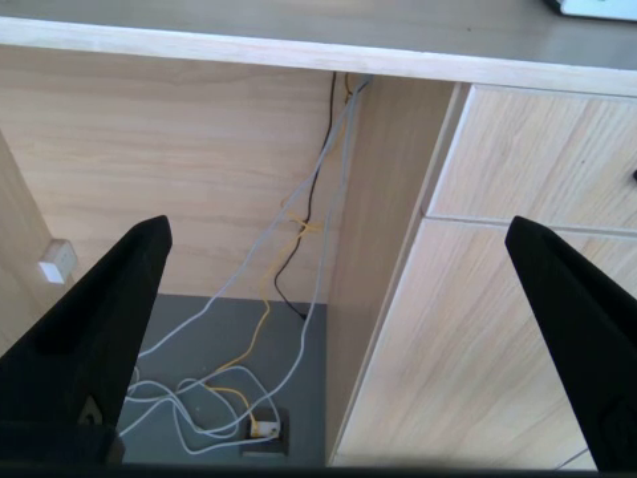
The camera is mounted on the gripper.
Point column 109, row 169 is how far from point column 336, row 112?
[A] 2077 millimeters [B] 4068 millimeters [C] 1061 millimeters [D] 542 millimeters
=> [D] 542 millimeters
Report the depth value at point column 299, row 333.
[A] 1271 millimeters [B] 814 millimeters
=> [A] 1271 millimeters
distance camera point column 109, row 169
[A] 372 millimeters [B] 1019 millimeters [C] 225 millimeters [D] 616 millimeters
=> [B] 1019 millimeters
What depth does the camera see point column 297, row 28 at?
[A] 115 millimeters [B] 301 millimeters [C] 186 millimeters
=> [B] 301 millimeters
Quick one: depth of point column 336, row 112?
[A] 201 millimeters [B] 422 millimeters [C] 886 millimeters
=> [C] 886 millimeters
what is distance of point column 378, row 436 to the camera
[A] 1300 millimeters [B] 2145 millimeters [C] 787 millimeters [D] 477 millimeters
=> [C] 787 millimeters
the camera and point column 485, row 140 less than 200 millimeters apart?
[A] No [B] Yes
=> [A] No
